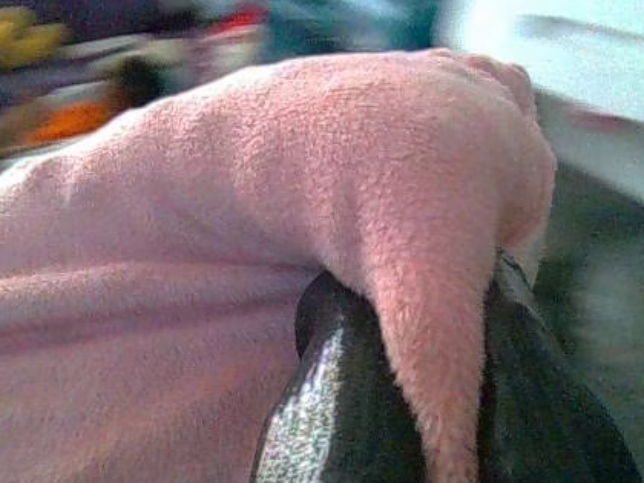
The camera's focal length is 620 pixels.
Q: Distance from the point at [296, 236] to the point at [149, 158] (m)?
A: 0.035 m
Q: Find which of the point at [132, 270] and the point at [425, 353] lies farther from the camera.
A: the point at [132, 270]
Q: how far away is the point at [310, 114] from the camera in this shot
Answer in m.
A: 0.080 m
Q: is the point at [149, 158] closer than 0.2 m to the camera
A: yes
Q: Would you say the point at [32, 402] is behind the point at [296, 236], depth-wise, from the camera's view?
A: yes
